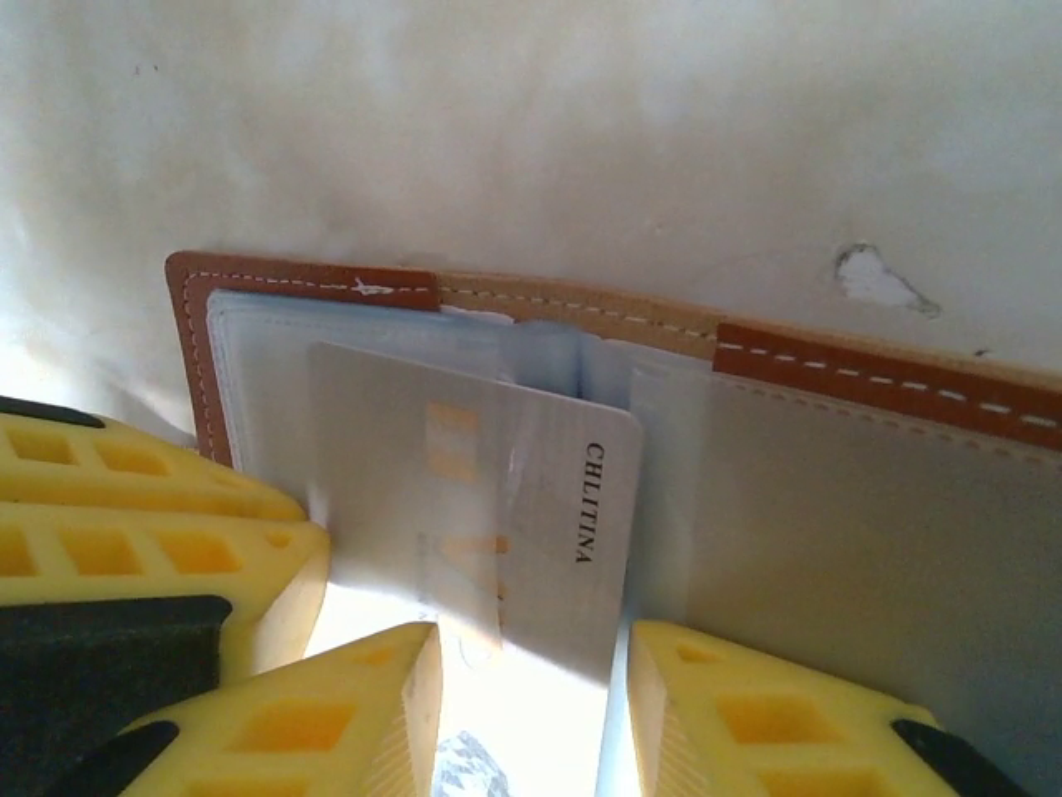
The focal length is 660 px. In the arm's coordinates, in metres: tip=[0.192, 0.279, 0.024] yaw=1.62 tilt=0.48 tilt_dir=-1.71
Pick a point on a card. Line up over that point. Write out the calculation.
Card: at (473, 498)
Spot straight below the gripper: (544, 640)
Offset right in the image ≈ -0.012 m
Offset up in the image ≈ 0.021 m
Image right, in the arm's axes = (cos(yaw), sin(yaw)) = (cos(1.62), sin(1.62)) = (-0.049, 0.999)
Image up, in the arm's axes = (-sin(yaw), cos(yaw)) = (-0.999, -0.049)
Move = offset right × image right + offset up × image up = -0.012 × (-0.049, 0.999) + 0.021 × (-0.999, -0.049) = (-0.020, -0.013) m
Goal = tip + move = (0.192, 0.279) + (-0.020, -0.013) = (0.172, 0.266) m
Distance to move = √((-0.020)² + (-0.013)²) = 0.024 m
Lined up already (within 0.02 m)? 0.024 ≥ 0.02, so no
